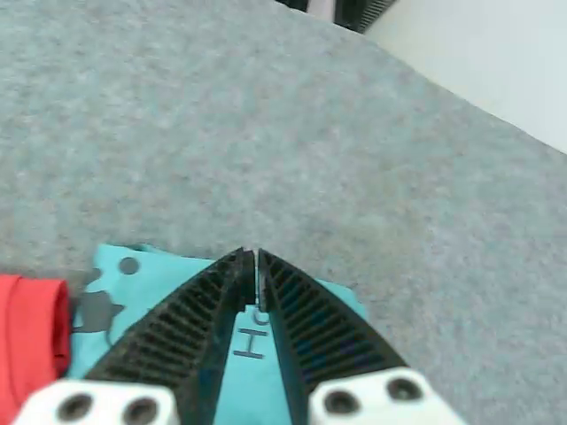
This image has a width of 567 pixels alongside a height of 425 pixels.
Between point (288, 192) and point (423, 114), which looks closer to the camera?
point (288, 192)

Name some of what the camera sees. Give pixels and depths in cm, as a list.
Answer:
- pale wall (496,63): 66.1 cm
- teal shirt (257,346): 23.7 cm

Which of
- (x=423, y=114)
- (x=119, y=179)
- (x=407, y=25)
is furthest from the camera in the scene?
(x=407, y=25)

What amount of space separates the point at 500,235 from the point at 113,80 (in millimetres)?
338

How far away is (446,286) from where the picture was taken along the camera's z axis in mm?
326

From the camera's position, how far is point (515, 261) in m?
0.361

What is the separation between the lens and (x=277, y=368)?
23.8 centimetres

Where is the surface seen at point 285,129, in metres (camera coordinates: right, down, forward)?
(0.005, -0.058, 0.297)

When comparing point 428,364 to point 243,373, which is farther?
point 428,364

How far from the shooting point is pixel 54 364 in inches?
7.56

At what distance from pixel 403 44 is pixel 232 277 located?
3.140 ft

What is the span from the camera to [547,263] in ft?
1.241

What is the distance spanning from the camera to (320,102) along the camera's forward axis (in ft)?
1.030

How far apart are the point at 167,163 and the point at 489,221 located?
0.921 feet

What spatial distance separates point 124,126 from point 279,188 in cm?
10.9

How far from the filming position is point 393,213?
1.050 ft

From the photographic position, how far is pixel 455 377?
1.019ft

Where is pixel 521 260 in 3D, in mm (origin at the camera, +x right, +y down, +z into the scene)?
(219, 48, 365)
